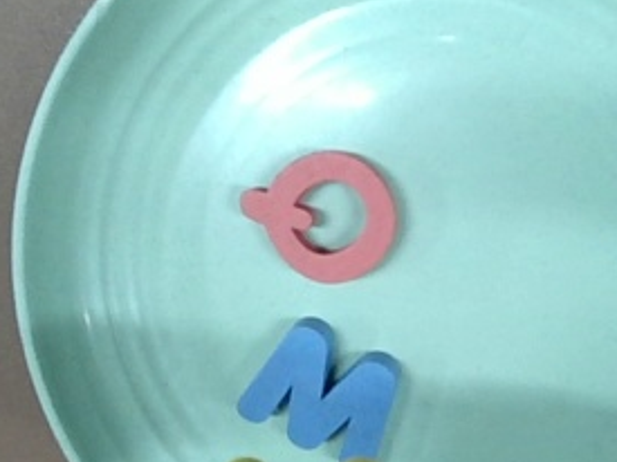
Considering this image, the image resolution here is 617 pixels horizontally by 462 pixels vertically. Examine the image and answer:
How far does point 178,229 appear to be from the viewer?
0.227 meters

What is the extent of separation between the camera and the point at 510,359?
0.218 meters

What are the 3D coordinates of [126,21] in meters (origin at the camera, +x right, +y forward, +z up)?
(-0.042, 0.207, 0.049)

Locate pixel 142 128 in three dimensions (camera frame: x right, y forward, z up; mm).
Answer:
(-41, 220, 25)

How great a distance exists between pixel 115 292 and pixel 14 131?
5.4 centimetres

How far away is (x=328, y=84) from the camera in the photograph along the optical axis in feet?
0.704

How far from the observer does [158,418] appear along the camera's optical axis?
233 millimetres

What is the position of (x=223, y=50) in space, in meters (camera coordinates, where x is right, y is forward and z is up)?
(-0.021, 0.214, 0.044)

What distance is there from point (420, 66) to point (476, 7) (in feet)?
0.062

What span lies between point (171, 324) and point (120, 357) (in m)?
0.016

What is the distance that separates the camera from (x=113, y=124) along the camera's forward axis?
0.218m

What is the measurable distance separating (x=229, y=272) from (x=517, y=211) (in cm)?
7.5

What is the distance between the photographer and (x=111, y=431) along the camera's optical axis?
22.9 cm

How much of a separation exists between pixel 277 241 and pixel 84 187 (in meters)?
0.050

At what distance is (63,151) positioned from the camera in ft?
0.706

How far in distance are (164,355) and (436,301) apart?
73 mm

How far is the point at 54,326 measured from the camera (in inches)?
8.78

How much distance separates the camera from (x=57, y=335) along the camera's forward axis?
223 mm
